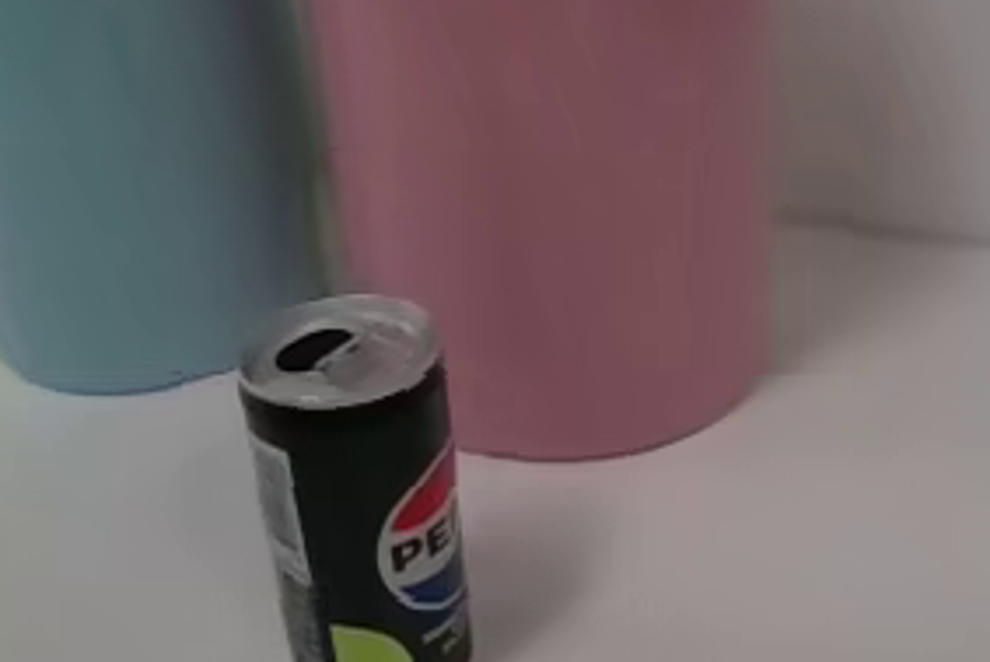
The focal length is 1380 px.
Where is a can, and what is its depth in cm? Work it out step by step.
Position in the image: (355, 506)
Edges: (262, 527), (455, 492)
Apparent span = √((455 − 262)² + (527 − 492)²) = 196 px
Real span ≈ 5.0 cm
Distance from the camera = focal length × real span ÷ apparent span = 1380 × 5.0 ÷ 196 = 35.2 cm
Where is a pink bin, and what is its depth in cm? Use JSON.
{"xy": [533, 68], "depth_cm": 39.5}
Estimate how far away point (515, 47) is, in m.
0.393
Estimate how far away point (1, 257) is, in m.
0.525
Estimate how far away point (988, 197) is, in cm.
55.2
